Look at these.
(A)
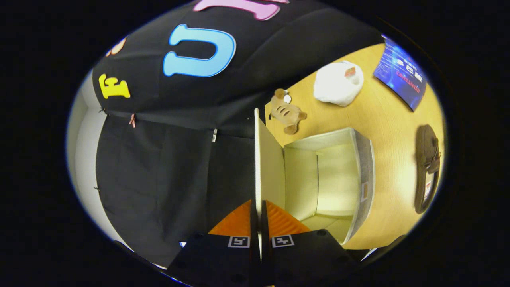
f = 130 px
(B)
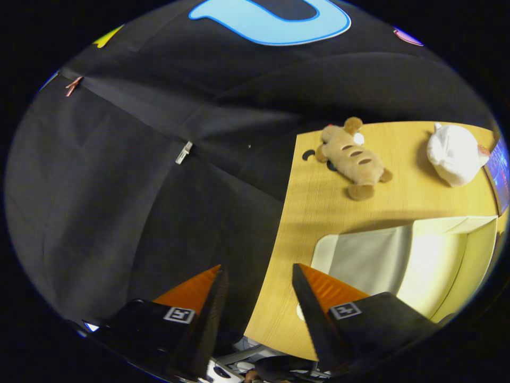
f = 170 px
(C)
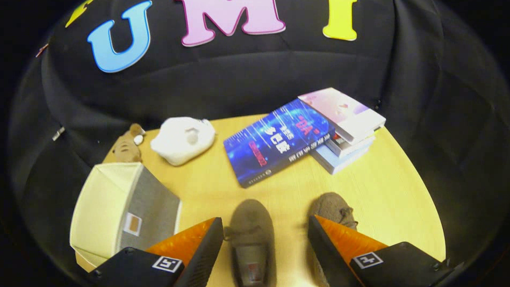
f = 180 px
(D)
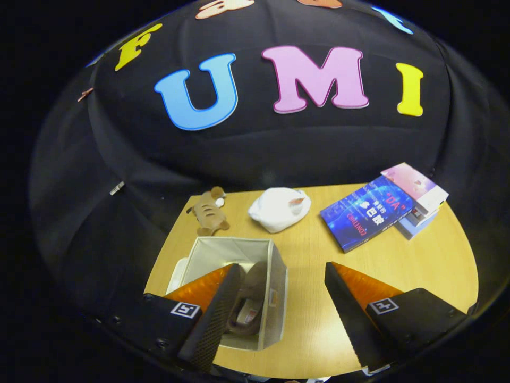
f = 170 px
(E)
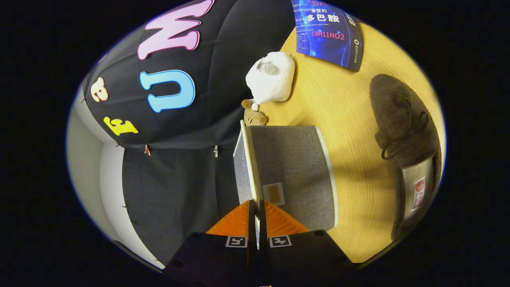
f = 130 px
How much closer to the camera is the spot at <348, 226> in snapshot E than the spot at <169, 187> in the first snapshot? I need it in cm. 55.3
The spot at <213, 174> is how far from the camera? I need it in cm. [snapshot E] 101.1
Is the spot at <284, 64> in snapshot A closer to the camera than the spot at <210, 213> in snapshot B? Yes.
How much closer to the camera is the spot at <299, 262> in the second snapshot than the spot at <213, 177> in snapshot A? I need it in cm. 46.2
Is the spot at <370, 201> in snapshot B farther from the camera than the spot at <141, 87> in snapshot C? No.
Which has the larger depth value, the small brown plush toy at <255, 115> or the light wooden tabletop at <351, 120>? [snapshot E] small brown plush toy
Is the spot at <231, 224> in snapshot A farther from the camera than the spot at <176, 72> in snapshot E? No.
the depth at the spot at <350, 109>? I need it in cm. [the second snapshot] 43.7
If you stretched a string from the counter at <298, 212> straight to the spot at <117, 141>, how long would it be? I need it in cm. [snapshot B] 69.6
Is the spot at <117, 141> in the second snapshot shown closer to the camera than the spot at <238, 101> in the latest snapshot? Yes.
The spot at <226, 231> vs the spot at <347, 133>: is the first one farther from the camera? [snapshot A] No.
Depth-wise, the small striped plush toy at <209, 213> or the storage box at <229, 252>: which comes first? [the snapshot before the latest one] storage box
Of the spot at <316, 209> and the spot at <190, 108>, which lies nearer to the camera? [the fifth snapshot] spot at <316, 209>
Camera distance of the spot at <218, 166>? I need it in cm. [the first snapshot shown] 90.3
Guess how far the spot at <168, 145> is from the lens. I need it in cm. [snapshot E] 99.5
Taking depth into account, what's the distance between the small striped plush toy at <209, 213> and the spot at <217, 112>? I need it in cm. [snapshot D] 43.2
